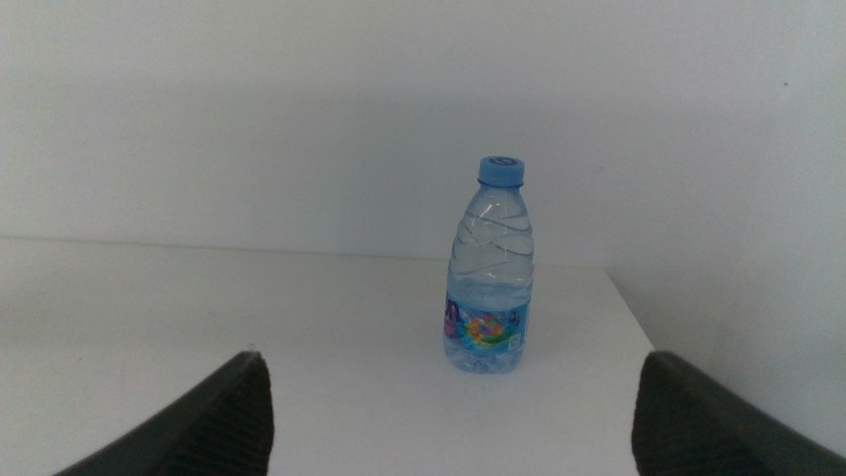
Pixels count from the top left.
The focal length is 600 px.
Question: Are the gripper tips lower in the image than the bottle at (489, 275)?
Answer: Yes.

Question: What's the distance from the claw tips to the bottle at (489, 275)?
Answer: Approx. 0.322 metres.

